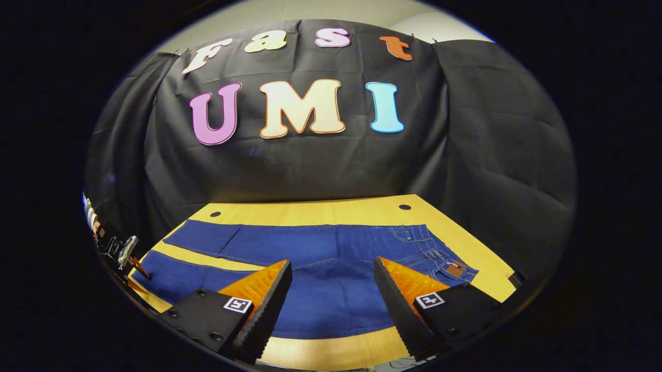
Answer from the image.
How far off is point [262, 74] from whoever took this picture, in centimetres?
53.9cm

Need depth of point [228, 85] from the camera. I need it in centimetres.
50.9cm

Camera-wise, point [330, 231] or point [313, 158], which is closer?
point [330, 231]

Estimate the camera's range to point [396, 156]. I need it in centimetres.
78.4cm

